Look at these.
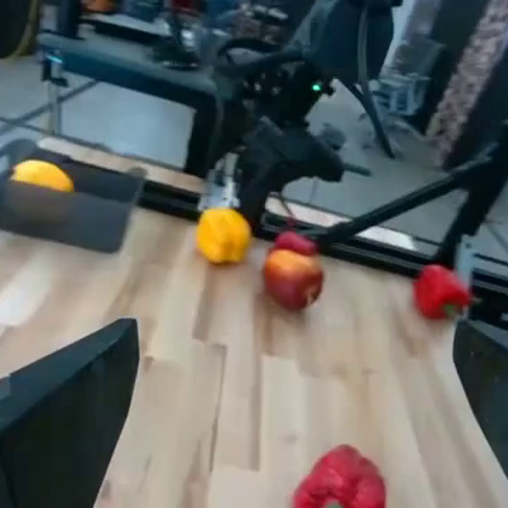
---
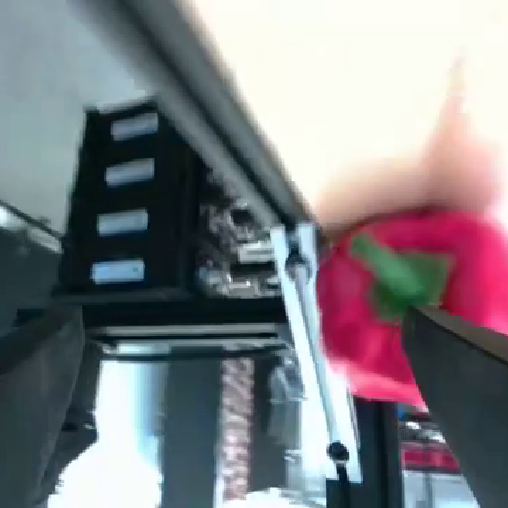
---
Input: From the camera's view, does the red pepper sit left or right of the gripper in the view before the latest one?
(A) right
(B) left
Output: (A) right
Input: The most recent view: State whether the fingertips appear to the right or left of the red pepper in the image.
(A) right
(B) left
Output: (B) left
